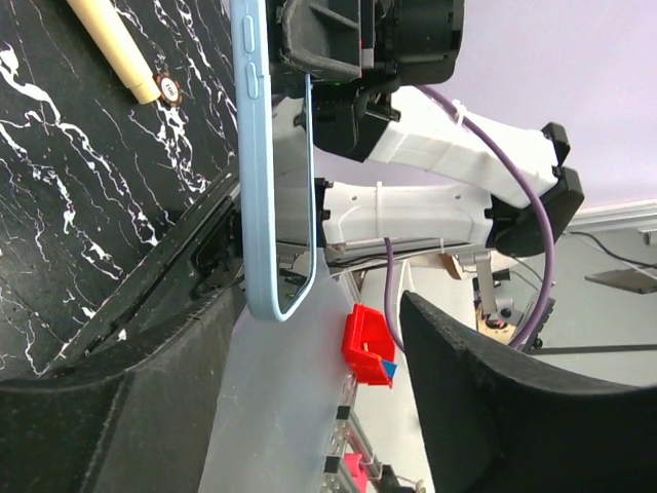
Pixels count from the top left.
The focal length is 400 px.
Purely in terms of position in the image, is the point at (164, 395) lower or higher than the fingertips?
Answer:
In the image, the point at (164, 395) appears lower than the fingertips.
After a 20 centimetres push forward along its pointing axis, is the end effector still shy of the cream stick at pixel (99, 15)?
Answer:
yep
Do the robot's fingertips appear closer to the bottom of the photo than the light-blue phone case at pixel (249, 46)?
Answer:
Yep.
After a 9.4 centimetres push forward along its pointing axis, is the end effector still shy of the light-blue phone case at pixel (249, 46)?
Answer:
nope
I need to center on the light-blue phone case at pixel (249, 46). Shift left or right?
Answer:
My answer: left.
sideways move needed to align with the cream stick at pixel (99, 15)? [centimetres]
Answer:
I'd say 20.4 centimetres left.
